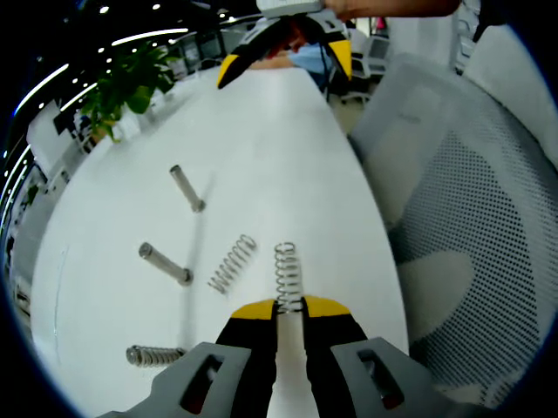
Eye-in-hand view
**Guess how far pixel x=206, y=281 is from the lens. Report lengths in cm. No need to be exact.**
approximately 14 centimetres

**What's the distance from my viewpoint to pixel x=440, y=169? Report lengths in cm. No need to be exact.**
approximately 13 centimetres

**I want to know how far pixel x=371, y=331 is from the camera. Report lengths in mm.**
approximately 105 millimetres

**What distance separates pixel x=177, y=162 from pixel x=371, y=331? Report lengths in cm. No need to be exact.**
approximately 33 centimetres

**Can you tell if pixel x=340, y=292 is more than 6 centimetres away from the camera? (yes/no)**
yes

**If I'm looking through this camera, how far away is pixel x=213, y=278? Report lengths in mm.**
approximately 142 millimetres

